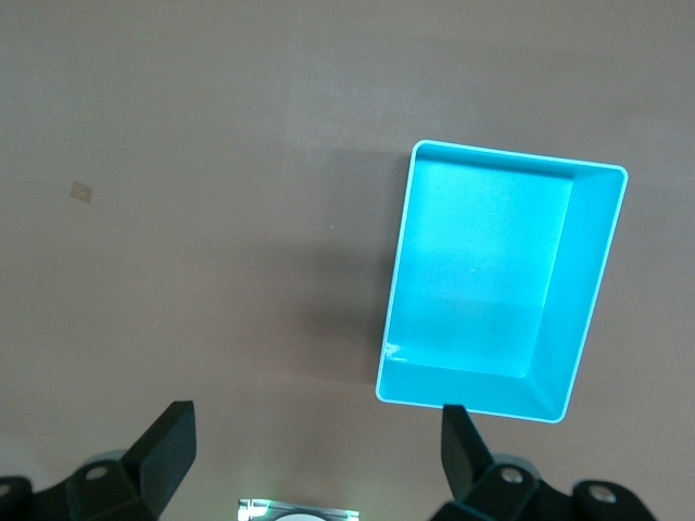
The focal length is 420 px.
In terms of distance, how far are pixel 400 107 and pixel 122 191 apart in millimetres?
397

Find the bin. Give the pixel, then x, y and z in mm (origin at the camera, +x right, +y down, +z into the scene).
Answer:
(495, 294), at (207, 46, 598)

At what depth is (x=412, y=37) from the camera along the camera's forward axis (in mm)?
529

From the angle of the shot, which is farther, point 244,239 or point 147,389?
point 147,389

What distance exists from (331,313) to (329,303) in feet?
0.05

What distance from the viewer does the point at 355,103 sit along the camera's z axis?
54.7 centimetres

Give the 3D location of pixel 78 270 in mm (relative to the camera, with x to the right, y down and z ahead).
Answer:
(-396, 13, 607)

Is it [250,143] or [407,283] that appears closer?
[250,143]

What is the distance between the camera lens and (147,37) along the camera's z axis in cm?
53.7

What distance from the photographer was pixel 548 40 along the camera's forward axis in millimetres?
525

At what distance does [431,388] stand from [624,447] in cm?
34.1

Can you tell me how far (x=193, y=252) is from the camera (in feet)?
1.96

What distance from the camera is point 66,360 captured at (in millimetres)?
639

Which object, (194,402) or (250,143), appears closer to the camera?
(250,143)

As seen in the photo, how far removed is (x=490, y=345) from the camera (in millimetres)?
615

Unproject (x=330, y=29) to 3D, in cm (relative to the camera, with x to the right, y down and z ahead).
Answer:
(-2.5, -29.5, 52.9)

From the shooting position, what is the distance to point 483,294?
59.8 centimetres

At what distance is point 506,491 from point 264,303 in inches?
21.11
